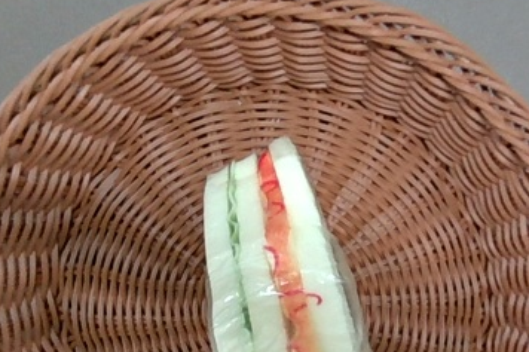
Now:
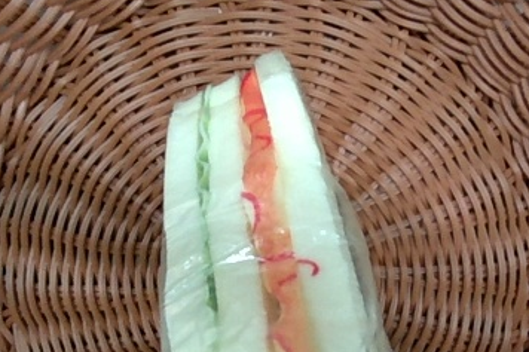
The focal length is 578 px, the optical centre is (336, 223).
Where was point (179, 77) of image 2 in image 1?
[209, 154]
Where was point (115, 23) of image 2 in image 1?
[159, 112]
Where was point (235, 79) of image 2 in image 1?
[253, 157]
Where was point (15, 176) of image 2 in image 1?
[80, 230]
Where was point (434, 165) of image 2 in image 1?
[405, 217]
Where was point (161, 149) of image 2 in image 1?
[196, 209]
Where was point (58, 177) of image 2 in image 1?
[115, 230]
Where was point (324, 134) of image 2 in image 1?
[321, 195]
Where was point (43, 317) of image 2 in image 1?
[101, 340]
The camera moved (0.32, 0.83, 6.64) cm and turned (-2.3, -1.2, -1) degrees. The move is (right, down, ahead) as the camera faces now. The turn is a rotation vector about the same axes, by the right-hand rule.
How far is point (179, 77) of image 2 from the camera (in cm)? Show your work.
Match in image 1: (209, 154)
Lens distortion: small
With the camera's turn undone = (209, 154) rotated by (2.3, 1.2, 1) degrees = (222, 129)
Shift in y = 129 - 77 = 52 px
Pixels from centre = 129 - 223 = -94 px
Depth = (focal length * move down - pixels from centre * move ahead) / shift = (578 * 0.83 - (-94) * 6.64) / 52 = (479.74 - (-624.16)) / 52 = 1103.9 / 52 = 21.2 cm
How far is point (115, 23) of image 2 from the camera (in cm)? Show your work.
Match in image 1: (159, 112)
Lens distortion: small
With the camera's turn undone = (159, 112) rotated by (2.3, 1.2, 1) degrees = (173, 86)
Shift in y = 86 - 23 = 63 px
Pixels from centre = 86 - 223 = -137 px
Depth = (focal length * move down - pixels from centre * move ahead) / shift = (578 * 0.83 - (-137) * 6.64) / 63 = (479.74 - (-909.68)) / 63 = 1389.42 / 63 = 22.1 cm
